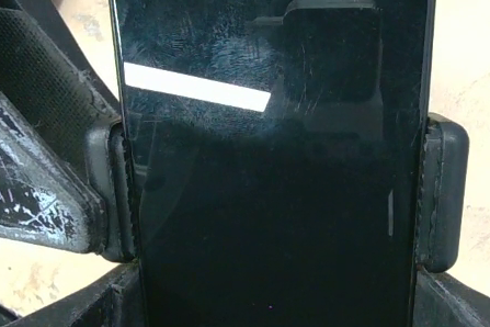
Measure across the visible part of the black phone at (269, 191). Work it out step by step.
Actual span ≈ 6.7 cm
Edges: (135, 191), (417, 191)
Span in pixels = 417 - 135 = 282 px
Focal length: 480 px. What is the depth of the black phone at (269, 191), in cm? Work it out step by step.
Depth = focal length * actual span / span in pixels = 480 * 6.7 / 282 = 11.4 cm
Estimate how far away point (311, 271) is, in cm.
12.0
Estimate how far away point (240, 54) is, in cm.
10.6
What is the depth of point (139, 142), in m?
0.11
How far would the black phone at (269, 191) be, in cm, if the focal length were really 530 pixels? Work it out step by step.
Depth = focal length * actual span / span in pixels = 530 * 6.7 / 282 = 12.6 cm
